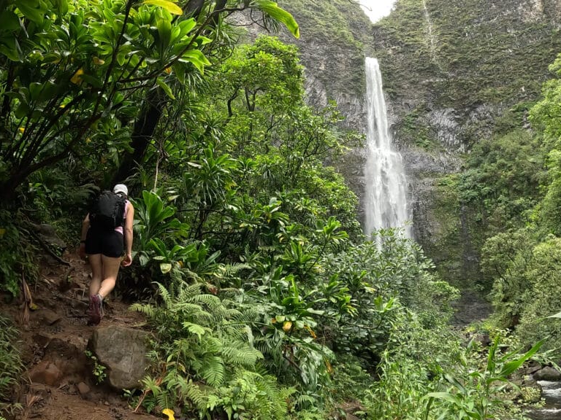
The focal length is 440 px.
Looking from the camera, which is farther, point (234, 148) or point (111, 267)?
point (234, 148)

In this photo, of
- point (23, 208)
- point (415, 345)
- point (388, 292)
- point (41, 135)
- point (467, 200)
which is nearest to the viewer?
point (41, 135)

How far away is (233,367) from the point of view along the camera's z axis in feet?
13.1

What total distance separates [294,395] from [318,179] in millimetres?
5874

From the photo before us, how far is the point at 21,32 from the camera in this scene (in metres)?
3.22

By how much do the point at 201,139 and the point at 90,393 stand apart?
3.87m

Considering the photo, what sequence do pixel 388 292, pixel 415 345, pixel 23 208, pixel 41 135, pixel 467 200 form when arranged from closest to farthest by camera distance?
pixel 41 135
pixel 23 208
pixel 415 345
pixel 388 292
pixel 467 200

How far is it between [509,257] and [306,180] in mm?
15150

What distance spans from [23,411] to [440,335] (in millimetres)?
6314

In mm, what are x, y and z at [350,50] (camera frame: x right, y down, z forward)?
(5946, -13404, 36493)

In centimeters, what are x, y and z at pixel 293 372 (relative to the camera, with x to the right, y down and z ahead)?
(14, 178, 479)

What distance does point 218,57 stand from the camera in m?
8.21

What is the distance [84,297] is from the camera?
444cm

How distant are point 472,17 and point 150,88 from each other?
132 ft

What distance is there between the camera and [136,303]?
160 inches

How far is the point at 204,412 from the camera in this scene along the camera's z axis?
11.3ft

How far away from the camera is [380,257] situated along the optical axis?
8775mm

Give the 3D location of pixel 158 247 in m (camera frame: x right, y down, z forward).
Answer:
(-1.25, 0.39, 4.56)

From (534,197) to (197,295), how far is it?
27.1 meters

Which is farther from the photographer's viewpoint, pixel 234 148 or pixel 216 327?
pixel 234 148

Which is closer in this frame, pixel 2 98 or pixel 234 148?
pixel 2 98

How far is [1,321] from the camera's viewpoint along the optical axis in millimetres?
3479

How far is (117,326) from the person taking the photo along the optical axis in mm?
3760
